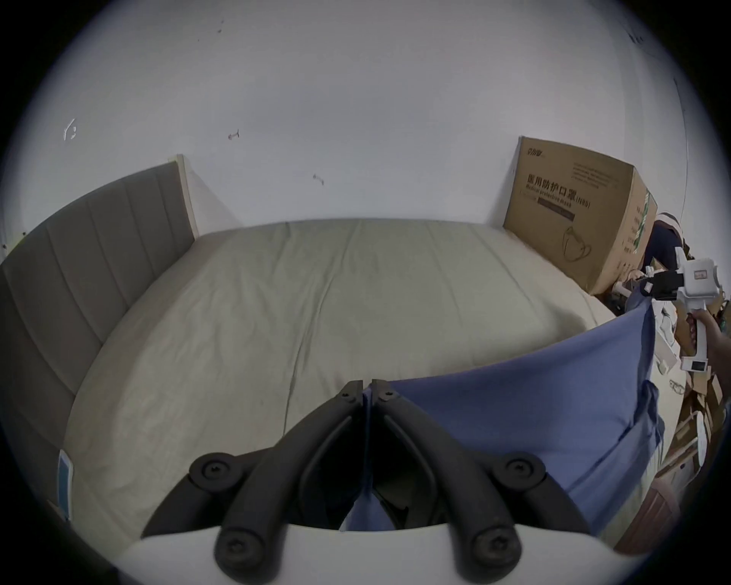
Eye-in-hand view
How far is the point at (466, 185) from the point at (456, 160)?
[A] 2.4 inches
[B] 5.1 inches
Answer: [B] 5.1 inches
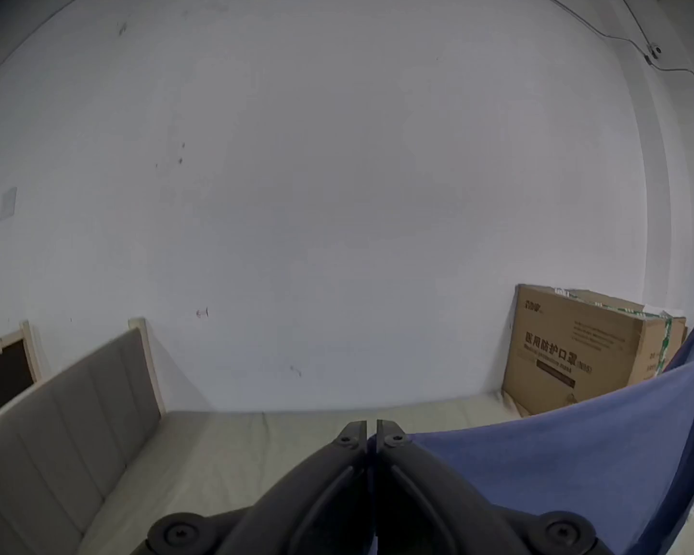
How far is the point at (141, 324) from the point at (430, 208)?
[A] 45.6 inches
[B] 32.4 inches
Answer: [A] 45.6 inches
